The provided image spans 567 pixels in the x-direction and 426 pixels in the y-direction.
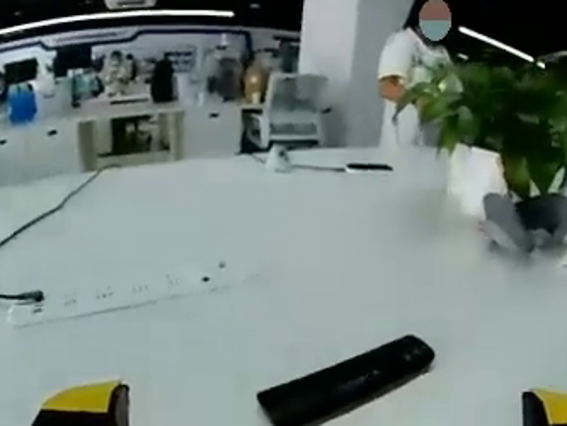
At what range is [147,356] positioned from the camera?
281 millimetres

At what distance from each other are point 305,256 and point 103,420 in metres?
0.39

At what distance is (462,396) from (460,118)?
439mm

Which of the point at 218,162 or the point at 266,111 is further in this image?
the point at 266,111

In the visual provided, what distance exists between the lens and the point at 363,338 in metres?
0.31

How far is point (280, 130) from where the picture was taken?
2.65 meters

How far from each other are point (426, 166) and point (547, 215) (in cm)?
49.5

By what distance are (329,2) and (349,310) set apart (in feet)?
11.05

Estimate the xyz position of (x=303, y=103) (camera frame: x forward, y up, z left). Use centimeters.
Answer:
(270.4, 85.0, -14.6)

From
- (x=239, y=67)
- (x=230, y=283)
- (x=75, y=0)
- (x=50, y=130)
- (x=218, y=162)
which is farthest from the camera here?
(x=75, y=0)

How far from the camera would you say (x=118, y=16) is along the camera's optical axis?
455.1 cm

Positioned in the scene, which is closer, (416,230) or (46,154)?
(416,230)

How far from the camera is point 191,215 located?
581mm

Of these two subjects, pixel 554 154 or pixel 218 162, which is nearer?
pixel 554 154

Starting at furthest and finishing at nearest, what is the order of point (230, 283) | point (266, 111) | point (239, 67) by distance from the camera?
point (239, 67), point (266, 111), point (230, 283)

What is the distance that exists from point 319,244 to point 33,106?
312.6cm

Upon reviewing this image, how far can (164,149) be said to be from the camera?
12.661 ft

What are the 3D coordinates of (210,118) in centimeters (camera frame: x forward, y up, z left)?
(259.5, 69.8, 55.8)

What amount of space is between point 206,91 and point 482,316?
314.8cm

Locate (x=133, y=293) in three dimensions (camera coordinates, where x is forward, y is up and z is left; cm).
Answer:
(36.8, -8.8, 16.8)

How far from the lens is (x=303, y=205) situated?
0.63 metres

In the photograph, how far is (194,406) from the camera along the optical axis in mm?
236

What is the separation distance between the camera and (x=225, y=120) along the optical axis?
8.614 ft
